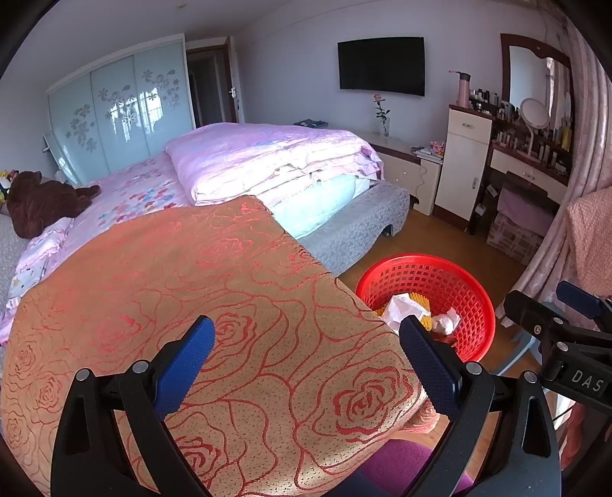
Operator: Less than 19 cm between the lens and the surface at [325, 280]?
Robot: No
Operator: Need the farther of the surface at [205, 90] and the surface at [139, 172] from the camera. Answer in a sentence.
Robot: That's the surface at [205, 90].
Operator: camera to the surface at [438, 224] distance pls
Answer in a sentence.
Robot: The surface at [438, 224] sits about 141 cm away.
Operator: Checking: how far is the surface at [170, 148] from my camera right now? Tell me briefly.
Robot: Close to 138 cm.
Operator: Tell me the distance from the viewpoint to the surface at [391, 427]. Tell me briefly.
Robot: Close to 14 cm.
Operator: Depth reading at the surface at [264, 155]? Answer in a sentence.
Robot: I'd estimate 77 cm.
